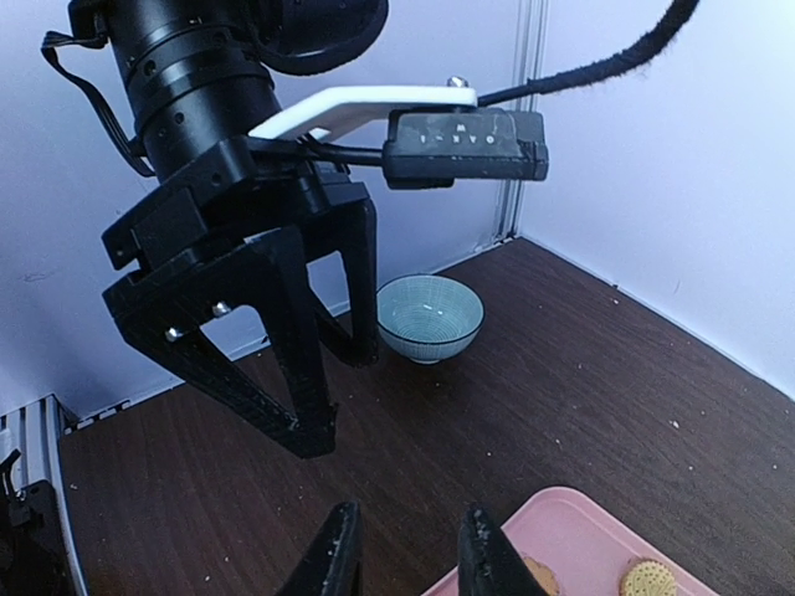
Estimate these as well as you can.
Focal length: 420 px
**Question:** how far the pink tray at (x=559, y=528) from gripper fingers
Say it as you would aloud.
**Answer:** twenty-six centimetres

